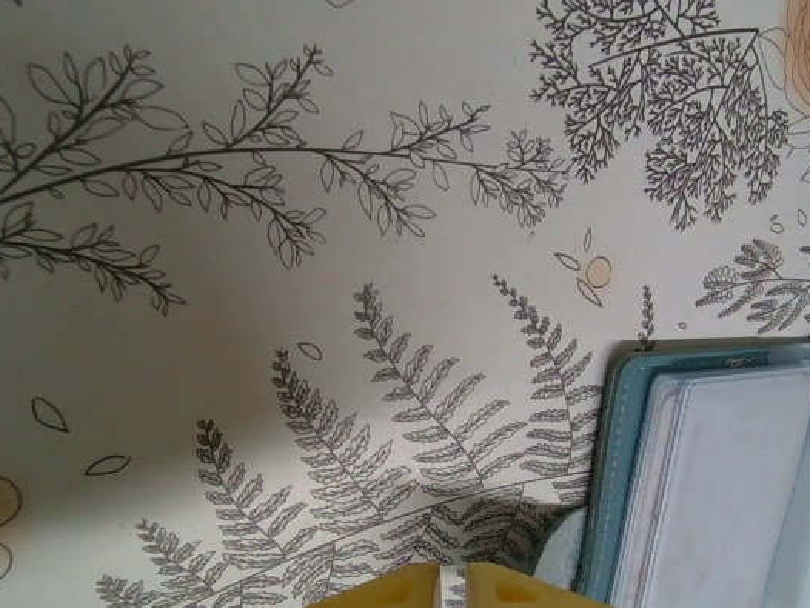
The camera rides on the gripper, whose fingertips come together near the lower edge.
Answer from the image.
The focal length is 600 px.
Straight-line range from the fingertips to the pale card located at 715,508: 0.108 metres.
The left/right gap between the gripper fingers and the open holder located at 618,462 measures 0.043 metres to the right.
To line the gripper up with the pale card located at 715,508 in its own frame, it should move 0.076 metres to the right and 0.038 metres down.
